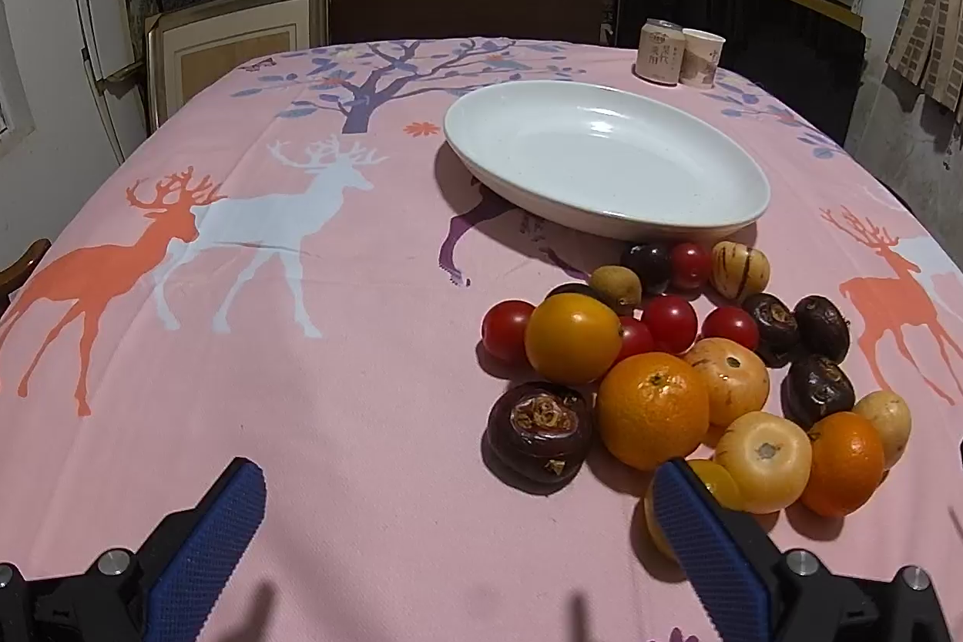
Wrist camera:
The round white ceramic plate at (595,159) — depth? In meters, please. -> 0.356 m.
How wide does the dark purple fruit at (539,427) measure? In meters, please. -> 0.041 m.
which one is more distant the paper cup at (702,55) or the dark purple fruit at (539,427) -> The paper cup.
From the round white ceramic plate at (595,159), how far is the dark purple fruit at (539,427)? In meters, please. -> 0.267 m.
